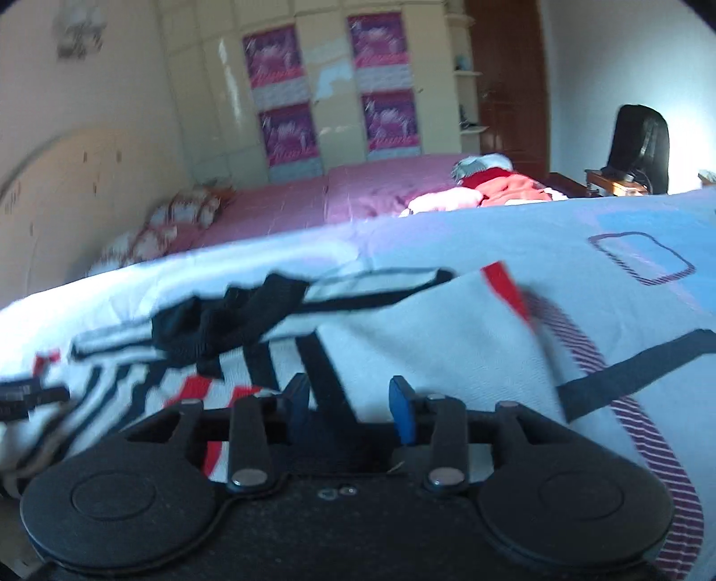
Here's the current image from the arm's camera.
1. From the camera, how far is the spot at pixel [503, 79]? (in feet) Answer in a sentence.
The spot at pixel [503, 79] has a depth from the camera of 7.6 feet.
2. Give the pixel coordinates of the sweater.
[425, 349]
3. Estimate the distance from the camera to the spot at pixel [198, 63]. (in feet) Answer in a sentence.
From the viewpoint of this photo, the spot at pixel [198, 63] is 5.7 feet away.
